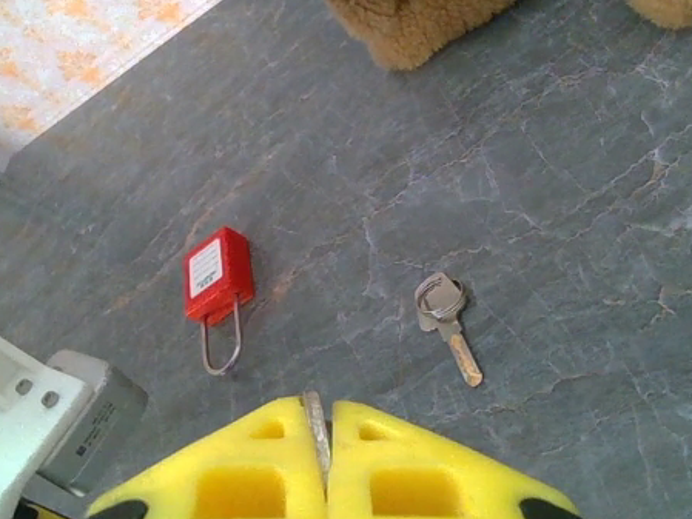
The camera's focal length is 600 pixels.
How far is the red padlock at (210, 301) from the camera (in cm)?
35.2
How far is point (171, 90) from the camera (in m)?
0.561
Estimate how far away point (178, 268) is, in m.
0.411
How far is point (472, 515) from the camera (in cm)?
6.3
